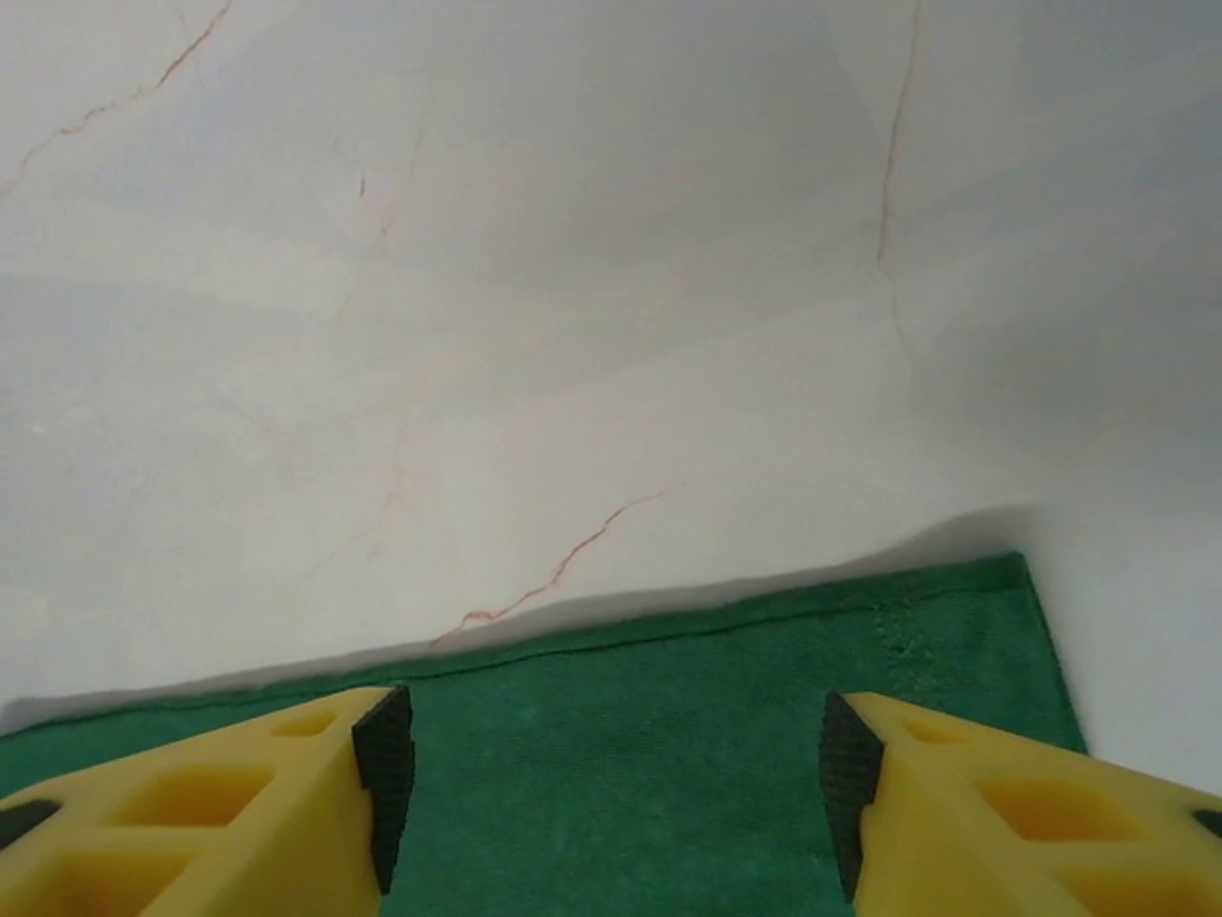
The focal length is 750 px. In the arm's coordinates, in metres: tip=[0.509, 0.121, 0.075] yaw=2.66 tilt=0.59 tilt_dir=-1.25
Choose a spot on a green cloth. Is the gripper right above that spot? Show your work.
Green cloth: at (621, 768)
Where the gripper would land: (741, 617)
Gap right in the picture ≈ -0.025 m
Gap up in the picture ≈ -0.036 m
Picture right, in the arm's axes = (cos(yaw), sin(yaw)) = (cos(2.66), sin(2.66)) = (-0.886, 0.463)
Picture up, in the arm's axes = (-sin(yaw), cos(yaw)) = (-0.463, -0.886)
Move = gap right × picture right + gap up × picture up = -0.025 × (-0.886, 0.463) + (-0.036) × (-0.463, -0.886) = (0.039, 0.020) m
Goal = tip + move = (0.509, 0.121) + (0.039, 0.020) = (0.548, 0.141) m
Distance to move = √(0.039² + 0.020²) = 0.044 m
Lined up (within 0.02 m)? 0.044 ≥ 0.02, so no
